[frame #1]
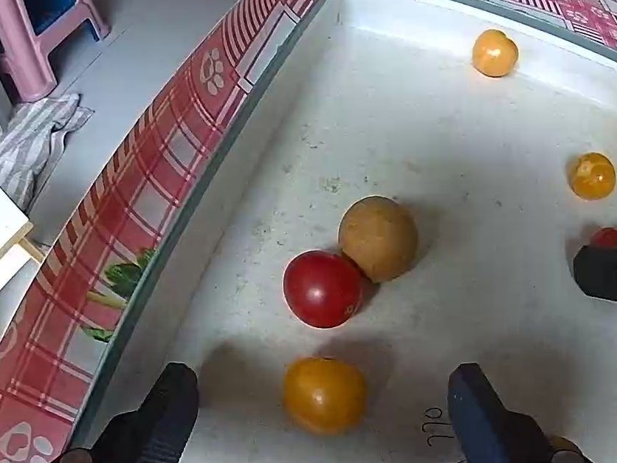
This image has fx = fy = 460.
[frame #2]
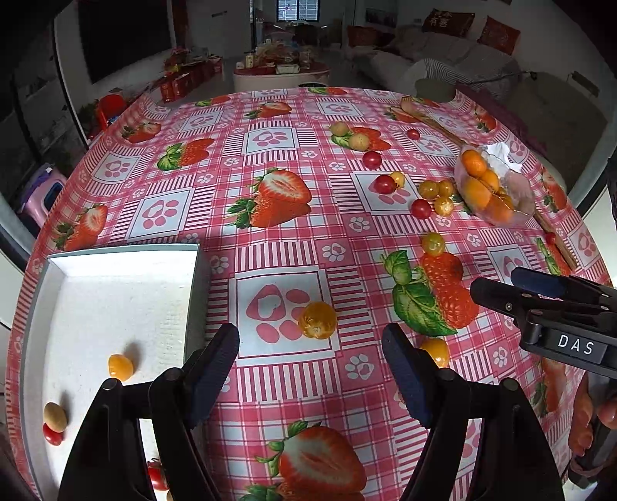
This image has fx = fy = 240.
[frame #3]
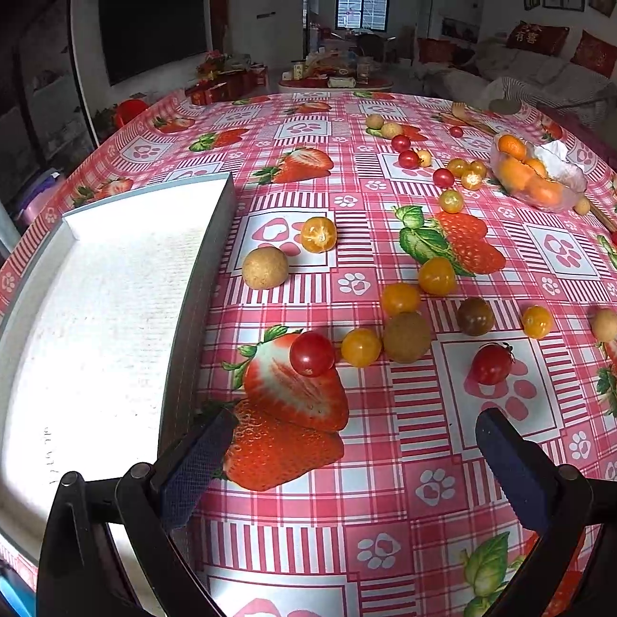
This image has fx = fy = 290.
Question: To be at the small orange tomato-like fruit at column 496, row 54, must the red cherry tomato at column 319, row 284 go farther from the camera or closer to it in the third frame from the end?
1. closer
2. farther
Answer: 2

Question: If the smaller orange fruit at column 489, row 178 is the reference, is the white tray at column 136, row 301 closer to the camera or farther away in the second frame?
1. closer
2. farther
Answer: 1

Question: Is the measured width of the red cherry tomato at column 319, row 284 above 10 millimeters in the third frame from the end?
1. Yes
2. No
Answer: 1

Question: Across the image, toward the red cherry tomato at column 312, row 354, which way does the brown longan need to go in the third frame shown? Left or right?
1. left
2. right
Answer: 1

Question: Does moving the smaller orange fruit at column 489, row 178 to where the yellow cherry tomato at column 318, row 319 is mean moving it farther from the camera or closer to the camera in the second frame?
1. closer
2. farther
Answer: 1

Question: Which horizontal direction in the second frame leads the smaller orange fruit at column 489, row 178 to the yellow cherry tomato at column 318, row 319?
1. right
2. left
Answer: 2

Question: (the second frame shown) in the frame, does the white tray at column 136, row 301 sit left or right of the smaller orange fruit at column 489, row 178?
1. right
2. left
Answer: 2

